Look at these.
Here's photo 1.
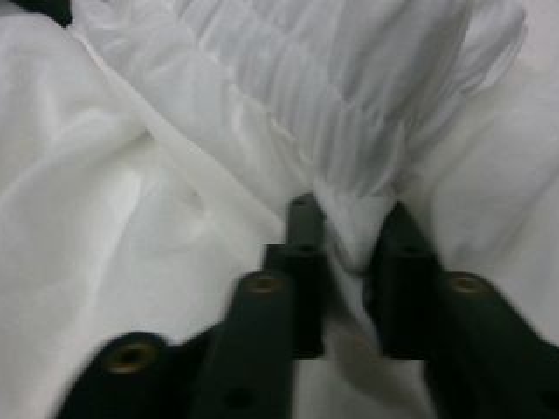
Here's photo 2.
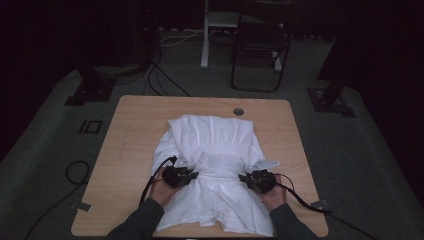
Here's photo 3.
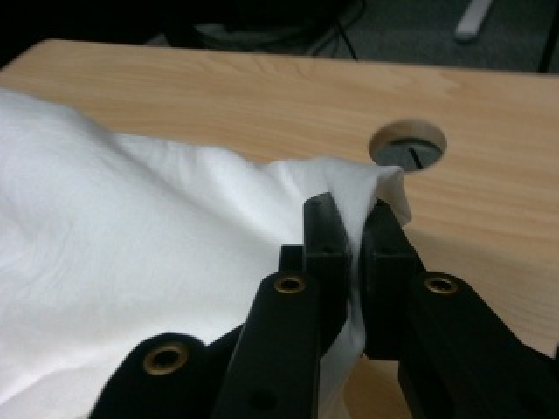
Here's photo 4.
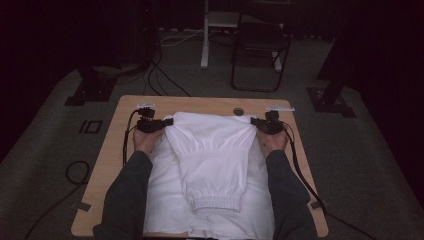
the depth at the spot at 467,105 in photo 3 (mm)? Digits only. 253
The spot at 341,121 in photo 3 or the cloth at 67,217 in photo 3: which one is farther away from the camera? spot at 341,121 in photo 3
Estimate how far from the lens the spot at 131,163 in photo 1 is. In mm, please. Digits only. 168
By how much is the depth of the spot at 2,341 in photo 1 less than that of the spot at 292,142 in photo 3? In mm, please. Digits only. 155
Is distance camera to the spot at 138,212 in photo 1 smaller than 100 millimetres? no
